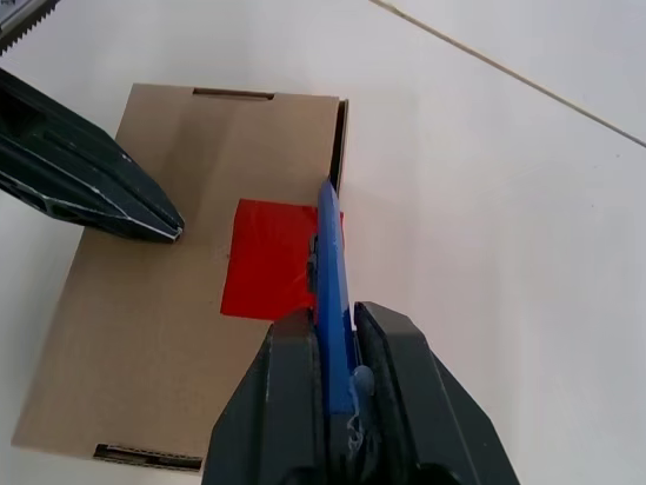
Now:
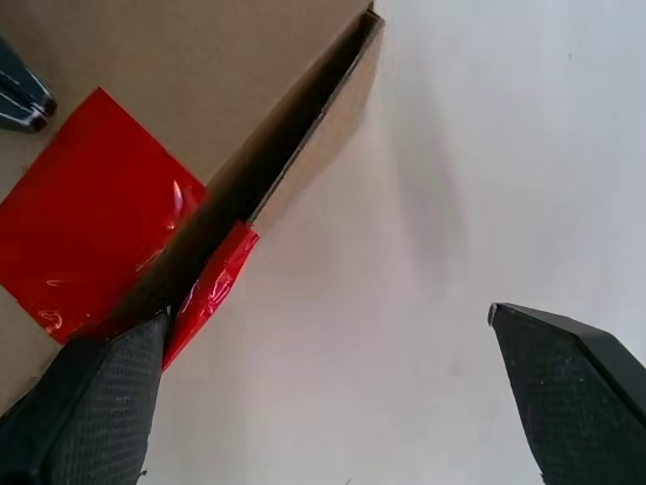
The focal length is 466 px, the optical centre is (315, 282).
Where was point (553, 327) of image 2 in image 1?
on the gripper
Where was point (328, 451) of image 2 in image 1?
out of view
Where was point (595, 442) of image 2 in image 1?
on the gripper
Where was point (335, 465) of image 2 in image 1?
out of view
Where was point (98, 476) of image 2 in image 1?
on the gripper
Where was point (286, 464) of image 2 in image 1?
out of view
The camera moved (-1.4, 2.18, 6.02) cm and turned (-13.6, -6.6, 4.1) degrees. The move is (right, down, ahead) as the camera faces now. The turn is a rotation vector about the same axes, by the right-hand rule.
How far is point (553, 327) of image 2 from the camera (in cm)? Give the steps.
Same point in image 1: it moves with the camera, so can't triangulate
Depth by eye: about 7.9 cm
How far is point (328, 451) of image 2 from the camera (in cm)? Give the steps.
Same point in image 1: out of view, so can't triangulate
Depth by eye: about 14.8 cm
